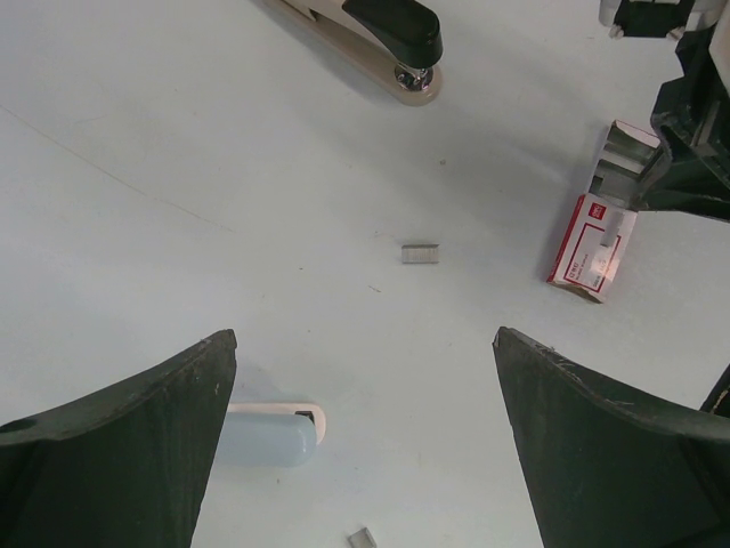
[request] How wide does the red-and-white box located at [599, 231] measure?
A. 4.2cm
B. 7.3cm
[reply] A
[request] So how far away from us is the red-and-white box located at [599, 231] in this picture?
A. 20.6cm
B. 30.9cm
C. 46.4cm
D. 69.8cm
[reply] B
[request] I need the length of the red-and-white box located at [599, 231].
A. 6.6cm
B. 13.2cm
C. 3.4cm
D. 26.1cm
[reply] A
